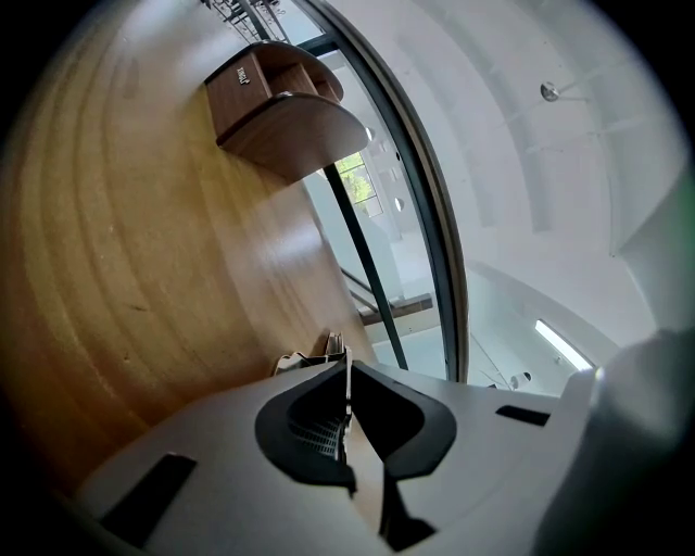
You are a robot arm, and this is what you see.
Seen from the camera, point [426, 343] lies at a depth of 3.115 metres.
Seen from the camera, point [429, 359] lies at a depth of 2.850 metres.
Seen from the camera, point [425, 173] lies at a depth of 0.316 metres.
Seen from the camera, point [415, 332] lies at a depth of 3.375 metres.
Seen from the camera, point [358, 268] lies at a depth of 1.988 metres.
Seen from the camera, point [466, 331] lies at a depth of 0.442 metres.
